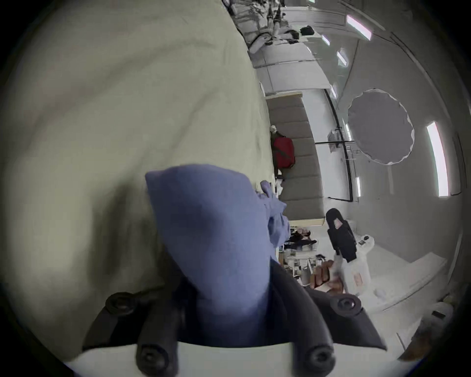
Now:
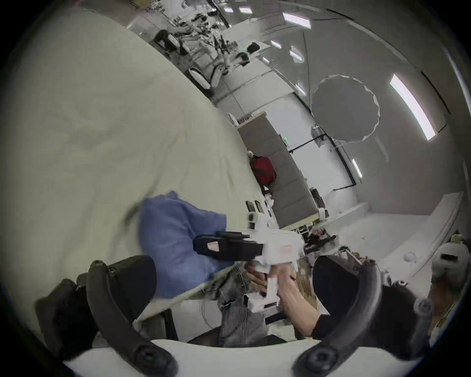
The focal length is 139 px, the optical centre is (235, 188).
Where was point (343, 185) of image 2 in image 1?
[339, 197]
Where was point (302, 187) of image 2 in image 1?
[319, 186]
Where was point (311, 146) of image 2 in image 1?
[324, 148]
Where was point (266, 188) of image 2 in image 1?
[279, 172]
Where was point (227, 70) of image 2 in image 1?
[271, 41]
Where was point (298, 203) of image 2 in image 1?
[307, 201]
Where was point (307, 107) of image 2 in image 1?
[333, 110]
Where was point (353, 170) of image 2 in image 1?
[354, 187]
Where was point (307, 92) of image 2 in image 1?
[338, 96]
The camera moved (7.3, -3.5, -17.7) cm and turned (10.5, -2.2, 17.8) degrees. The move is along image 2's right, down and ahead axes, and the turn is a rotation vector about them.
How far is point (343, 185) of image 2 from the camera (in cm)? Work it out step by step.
In image 1: (339, 197)
Lens distortion: too large to triangulate
Estimated depth: about 565.6 cm
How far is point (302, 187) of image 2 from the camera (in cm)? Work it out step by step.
In image 1: (319, 186)
Lens distortion: too large to triangulate
Estimated depth: about 109.2 cm
